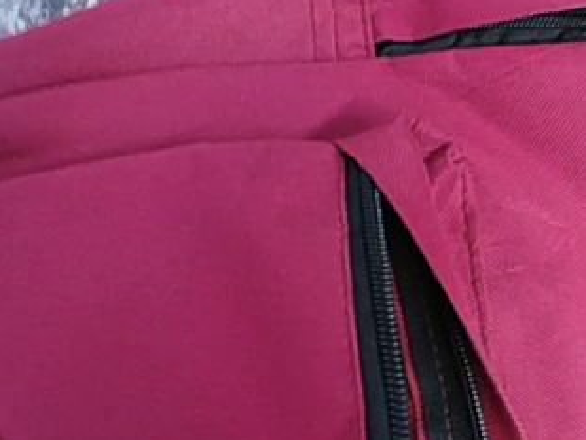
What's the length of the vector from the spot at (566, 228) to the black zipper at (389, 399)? 75 mm.
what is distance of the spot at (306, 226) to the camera 162 mm.
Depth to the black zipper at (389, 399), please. 149 mm.
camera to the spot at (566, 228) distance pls 177 mm.
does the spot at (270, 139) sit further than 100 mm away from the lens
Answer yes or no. Yes.
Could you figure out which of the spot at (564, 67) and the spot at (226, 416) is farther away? The spot at (564, 67).
